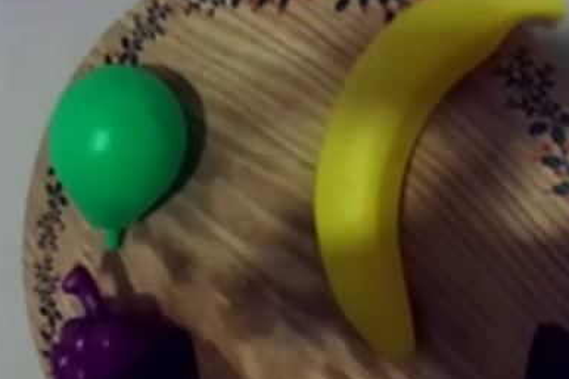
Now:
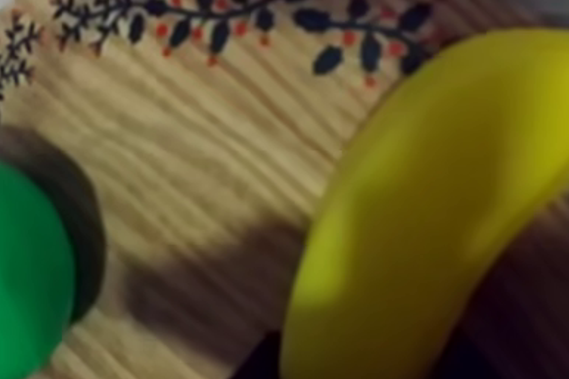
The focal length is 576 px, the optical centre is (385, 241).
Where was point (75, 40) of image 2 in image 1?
[197, 10]
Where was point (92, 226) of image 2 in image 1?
[197, 122]
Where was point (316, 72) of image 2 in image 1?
[337, 10]
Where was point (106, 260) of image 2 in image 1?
[205, 143]
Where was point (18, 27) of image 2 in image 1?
[156, 6]
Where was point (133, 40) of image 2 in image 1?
[234, 6]
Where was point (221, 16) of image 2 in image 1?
out of view
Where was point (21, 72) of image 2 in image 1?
[157, 32]
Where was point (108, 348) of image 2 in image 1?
[199, 206]
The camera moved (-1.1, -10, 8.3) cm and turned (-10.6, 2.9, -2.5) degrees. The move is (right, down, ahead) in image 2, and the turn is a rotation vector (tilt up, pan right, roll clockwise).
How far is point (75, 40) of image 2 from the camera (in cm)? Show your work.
In image 1: (197, 10)
Lens distortion: too large to triangulate
Depth ≈ 12.9 cm
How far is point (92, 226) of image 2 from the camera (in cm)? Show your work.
In image 1: (197, 122)
Lens distortion: too large to triangulate
Depth ≈ 15.0 cm
